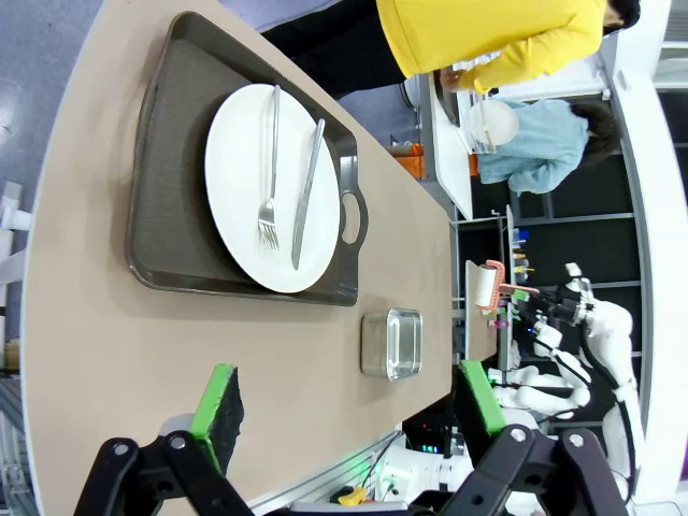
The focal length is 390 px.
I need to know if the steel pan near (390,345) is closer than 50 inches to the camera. yes
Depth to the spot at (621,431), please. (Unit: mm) 733 millimeters
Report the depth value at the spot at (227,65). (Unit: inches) 16.0 inches
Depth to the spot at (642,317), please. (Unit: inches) 134.3 inches
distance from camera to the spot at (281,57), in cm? 50.3 centimeters
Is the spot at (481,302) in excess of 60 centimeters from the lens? yes
